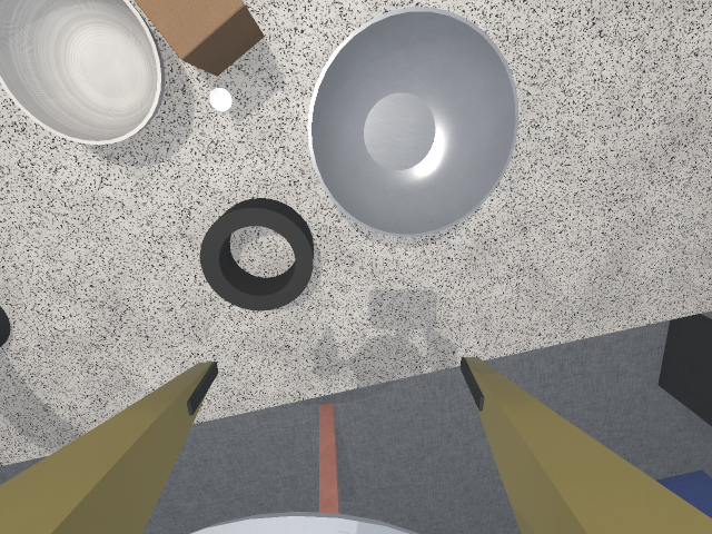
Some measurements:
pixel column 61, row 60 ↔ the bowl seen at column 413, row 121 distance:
33 cm
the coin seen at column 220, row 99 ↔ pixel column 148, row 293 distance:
23 cm
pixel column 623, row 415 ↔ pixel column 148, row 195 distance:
245 cm
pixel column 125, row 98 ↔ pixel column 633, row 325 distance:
67 cm
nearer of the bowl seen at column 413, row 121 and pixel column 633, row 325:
The bowl seen at column 413, row 121
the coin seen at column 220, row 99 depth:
34 cm
